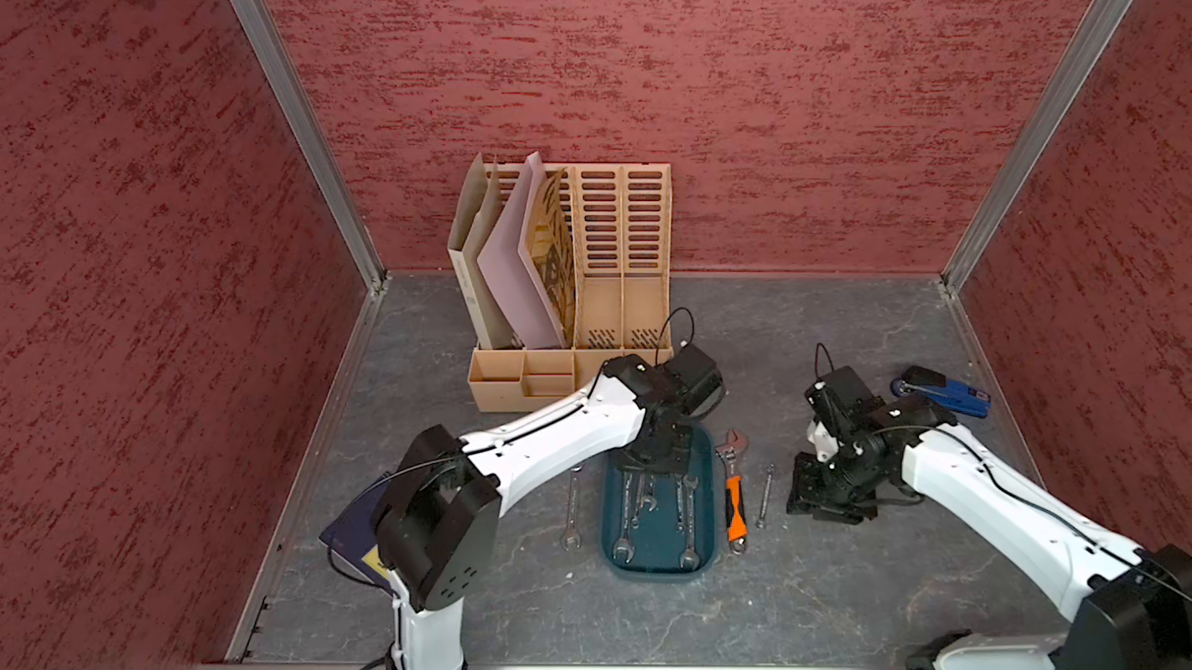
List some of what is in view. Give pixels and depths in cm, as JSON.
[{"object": "large steel open-end wrench", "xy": [572, 531], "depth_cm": 89.9}, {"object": "small steel combination wrench", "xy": [760, 523], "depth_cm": 90.6}, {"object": "orange handled adjustable wrench", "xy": [738, 526], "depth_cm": 89.7}, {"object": "beige cardboard folder", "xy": [482, 203], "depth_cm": 89.8}, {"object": "yellow patterned book", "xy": [556, 212], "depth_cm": 104.3}, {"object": "pink paper folder", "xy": [520, 318], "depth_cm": 97.1}]
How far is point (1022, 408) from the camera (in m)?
1.064
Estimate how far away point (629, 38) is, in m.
0.888
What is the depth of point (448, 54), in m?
0.912
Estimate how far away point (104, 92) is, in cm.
63.4
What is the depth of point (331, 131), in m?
1.018
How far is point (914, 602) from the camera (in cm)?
84.1
